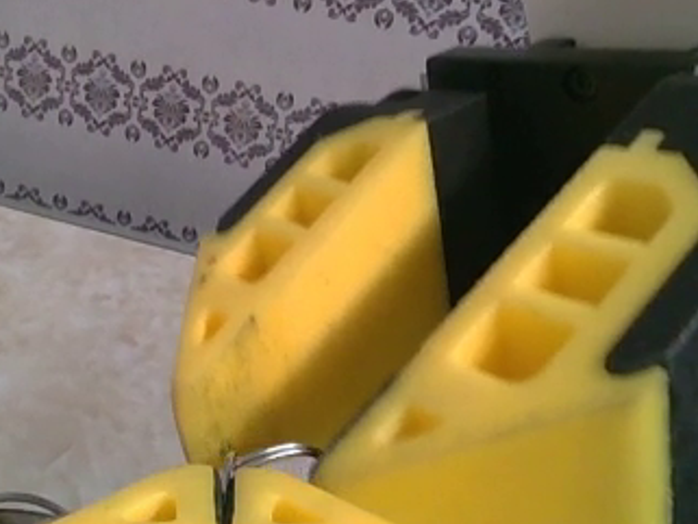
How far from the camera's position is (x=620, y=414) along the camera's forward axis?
0.090 meters

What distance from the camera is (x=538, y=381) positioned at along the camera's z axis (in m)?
0.096

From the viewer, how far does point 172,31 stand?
0.636 metres

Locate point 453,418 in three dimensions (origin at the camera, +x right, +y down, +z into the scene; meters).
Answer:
(0.011, 0.017, 0.097)

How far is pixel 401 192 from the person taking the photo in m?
0.141

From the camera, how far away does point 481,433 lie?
94 millimetres

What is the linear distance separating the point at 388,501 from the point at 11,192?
699 mm

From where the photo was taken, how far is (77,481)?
1.368 ft

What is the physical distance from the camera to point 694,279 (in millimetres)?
97

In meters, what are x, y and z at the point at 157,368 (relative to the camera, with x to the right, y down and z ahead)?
(-0.114, 0.063, 0.504)

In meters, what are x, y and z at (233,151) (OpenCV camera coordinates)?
(-0.092, -0.089, 0.676)

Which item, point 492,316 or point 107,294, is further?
point 107,294

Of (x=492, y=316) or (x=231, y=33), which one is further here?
(x=231, y=33)

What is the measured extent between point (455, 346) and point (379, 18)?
543mm

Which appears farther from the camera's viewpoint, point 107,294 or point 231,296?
point 107,294

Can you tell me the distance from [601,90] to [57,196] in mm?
646

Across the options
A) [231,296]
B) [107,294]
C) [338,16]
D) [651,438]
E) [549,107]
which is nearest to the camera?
[651,438]

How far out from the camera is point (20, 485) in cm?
40.5

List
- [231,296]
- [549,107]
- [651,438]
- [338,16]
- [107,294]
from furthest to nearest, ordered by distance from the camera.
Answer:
1. [338,16]
2. [107,294]
3. [549,107]
4. [231,296]
5. [651,438]

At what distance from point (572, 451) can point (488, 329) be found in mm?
18

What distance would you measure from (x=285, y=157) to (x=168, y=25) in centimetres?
52.4

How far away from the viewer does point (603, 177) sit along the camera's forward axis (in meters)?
0.115

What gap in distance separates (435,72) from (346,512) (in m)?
0.099
